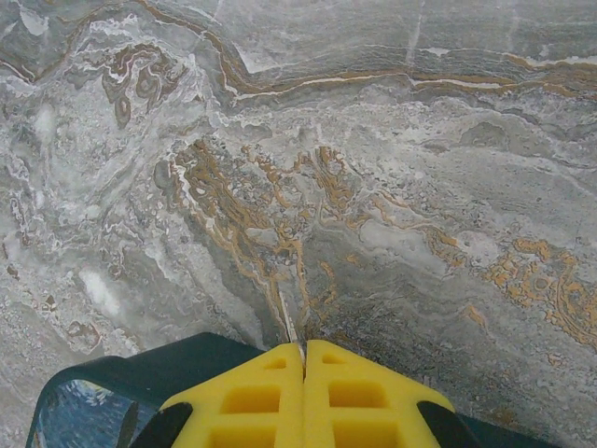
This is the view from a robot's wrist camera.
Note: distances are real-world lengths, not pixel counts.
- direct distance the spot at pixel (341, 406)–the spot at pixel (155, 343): 14 centimetres
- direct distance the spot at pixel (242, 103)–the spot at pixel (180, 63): 5 centimetres
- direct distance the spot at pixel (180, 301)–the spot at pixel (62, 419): 8 centimetres
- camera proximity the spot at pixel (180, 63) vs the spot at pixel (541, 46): the spot at pixel (541, 46)
